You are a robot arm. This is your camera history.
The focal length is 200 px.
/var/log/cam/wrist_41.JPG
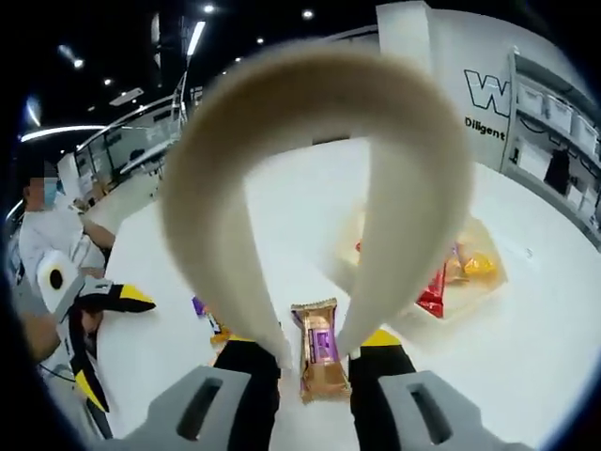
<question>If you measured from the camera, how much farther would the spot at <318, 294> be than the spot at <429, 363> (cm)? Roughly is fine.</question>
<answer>around 7 centimetres</answer>
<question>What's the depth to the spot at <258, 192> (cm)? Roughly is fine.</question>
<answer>around 39 centimetres</answer>
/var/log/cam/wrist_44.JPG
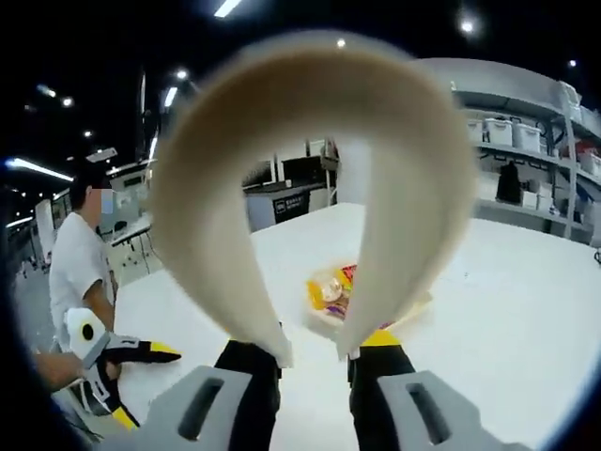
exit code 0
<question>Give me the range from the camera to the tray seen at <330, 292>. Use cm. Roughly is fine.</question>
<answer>around 30 centimetres</answer>
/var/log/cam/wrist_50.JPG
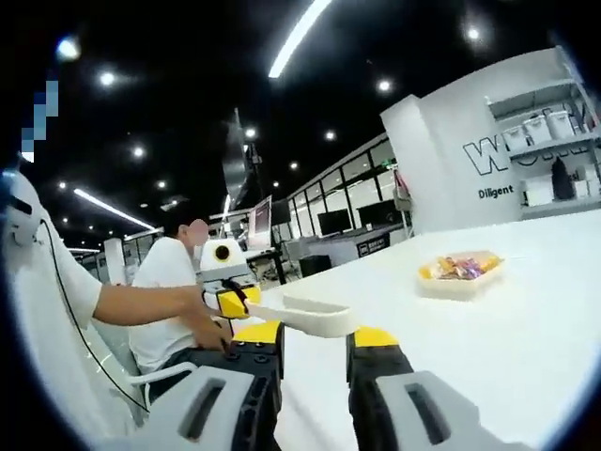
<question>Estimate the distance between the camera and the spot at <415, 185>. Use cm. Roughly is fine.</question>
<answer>around 254 centimetres</answer>
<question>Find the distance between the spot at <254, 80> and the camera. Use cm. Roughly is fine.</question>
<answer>around 194 centimetres</answer>
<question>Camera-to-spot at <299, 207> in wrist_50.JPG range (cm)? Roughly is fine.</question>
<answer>around 474 centimetres</answer>
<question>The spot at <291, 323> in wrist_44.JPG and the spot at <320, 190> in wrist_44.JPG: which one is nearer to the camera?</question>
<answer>the spot at <291, 323> in wrist_44.JPG</answer>
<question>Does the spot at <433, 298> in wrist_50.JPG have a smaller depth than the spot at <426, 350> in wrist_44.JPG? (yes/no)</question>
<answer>no</answer>
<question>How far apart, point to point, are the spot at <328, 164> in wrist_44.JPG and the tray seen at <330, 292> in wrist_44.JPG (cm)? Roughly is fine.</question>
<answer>around 251 centimetres</answer>
